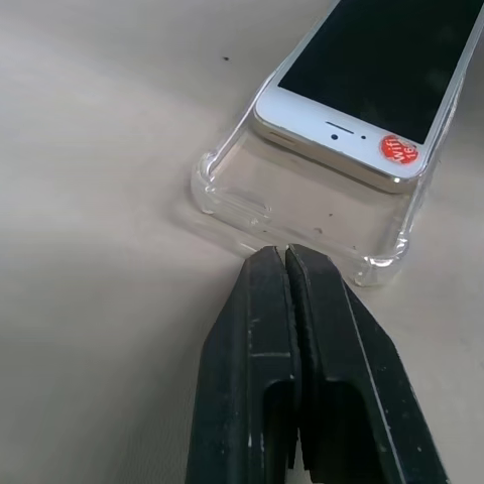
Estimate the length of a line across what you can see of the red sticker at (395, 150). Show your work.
Real size ≈ 1.1 cm
Opposite edges: (381, 142), (416, 161)
Size in the image = √((416 − 381)² + (161 − 142)²) = 40 px
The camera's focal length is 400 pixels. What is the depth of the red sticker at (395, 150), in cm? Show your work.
Depth = focal length × real size / size in the image = 400 × 1.1 / 40 = 11.0 cm
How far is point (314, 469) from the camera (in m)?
0.063
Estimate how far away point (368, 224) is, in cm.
11.5
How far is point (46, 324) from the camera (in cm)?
9.3
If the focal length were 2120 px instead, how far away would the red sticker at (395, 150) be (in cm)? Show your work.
Depth = focal length × real size / size in the image = 2120 × 1.1 / 40 = 58.3 cm
